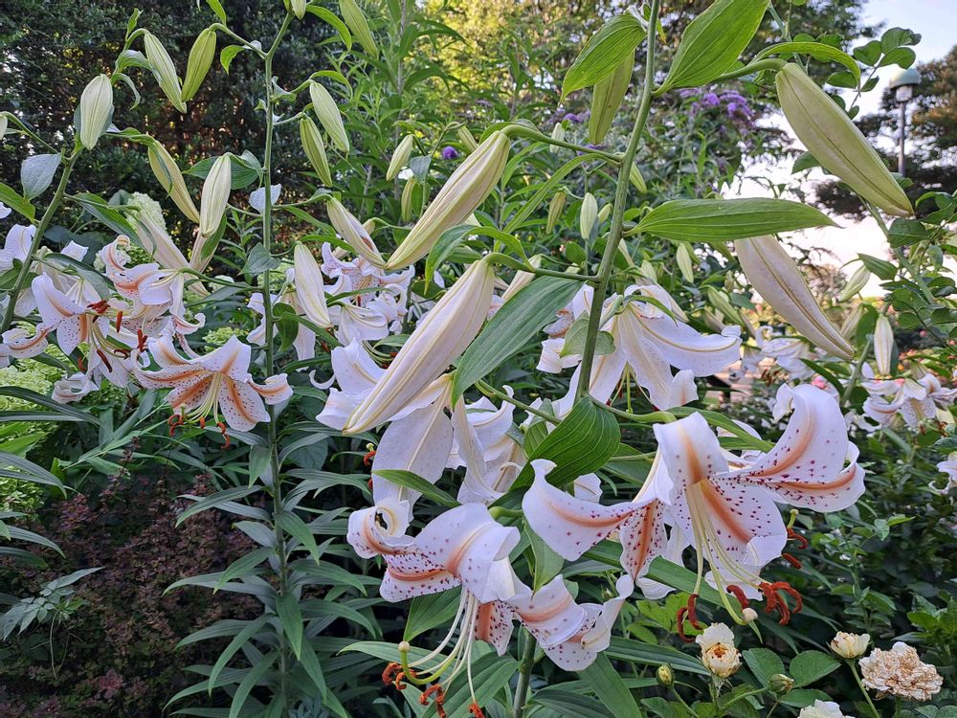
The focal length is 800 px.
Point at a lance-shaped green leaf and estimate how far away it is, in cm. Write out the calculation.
Position in the image: (727, 219)
Edges: (635, 227), (825, 215)
Span in the image = sqrt((825 - 635)^2 + (227 - 215)^2) = 190 px
Real span ≈ 11.1 cm
Depth = focal length * real span / span in the image = 800 * 11.1 / 190 = 46.7 cm
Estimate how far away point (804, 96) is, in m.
0.499
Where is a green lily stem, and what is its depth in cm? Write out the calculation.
Position in the image: (267, 351)
Edges: (281, 701), (286, 16)
Span in the image = sqrt((286 - 281)^2 + (701 - 16)^2) = 685 px
Real span ≈ 77.6 cm
Depth = focal length * real span / span in the image = 800 * 77.6 / 685 = 90.6 cm
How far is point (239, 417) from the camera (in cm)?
86.0
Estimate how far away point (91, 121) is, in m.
0.846
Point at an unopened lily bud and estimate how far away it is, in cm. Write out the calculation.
Position in the image: (429, 347)
Edges: (358, 432), (492, 271)
Span in the image = sqrt((492 - 358)^2 + (432 - 271)^2) = 209 px
Real span ≈ 13.0 cm
Depth = focal length * real span / span in the image = 800 * 13.0 / 209 = 49.8 cm
